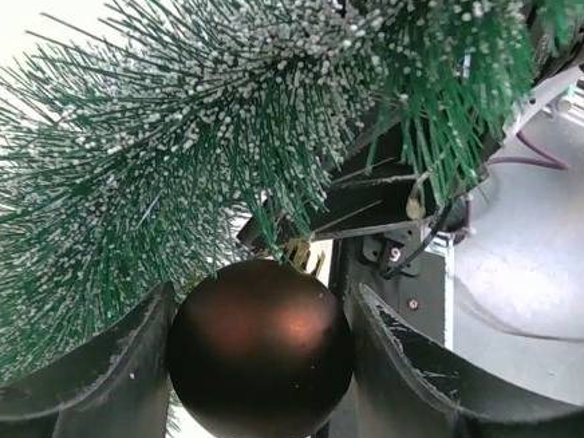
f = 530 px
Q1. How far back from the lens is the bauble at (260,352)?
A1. 11.9 centimeters

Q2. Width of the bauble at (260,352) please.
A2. 4.5 centimeters

